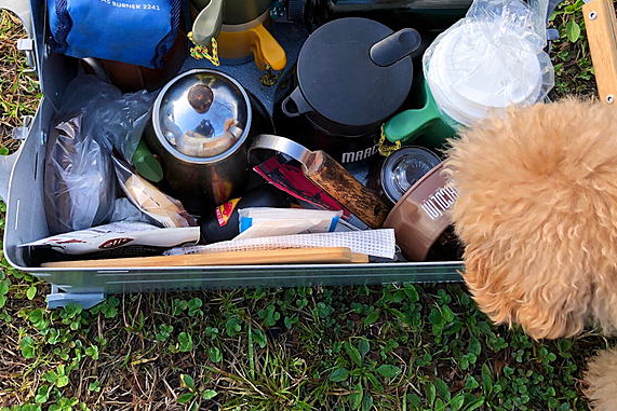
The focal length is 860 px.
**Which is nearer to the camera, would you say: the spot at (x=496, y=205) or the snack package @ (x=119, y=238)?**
the spot at (x=496, y=205)

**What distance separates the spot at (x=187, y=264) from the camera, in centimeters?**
63.6 centimeters

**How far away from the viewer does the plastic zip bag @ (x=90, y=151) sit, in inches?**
28.2 inches

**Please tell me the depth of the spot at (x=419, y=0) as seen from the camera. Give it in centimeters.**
72.5 centimeters

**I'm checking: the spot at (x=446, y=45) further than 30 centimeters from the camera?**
yep

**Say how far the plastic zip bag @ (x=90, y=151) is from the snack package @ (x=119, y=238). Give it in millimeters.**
99 millimeters

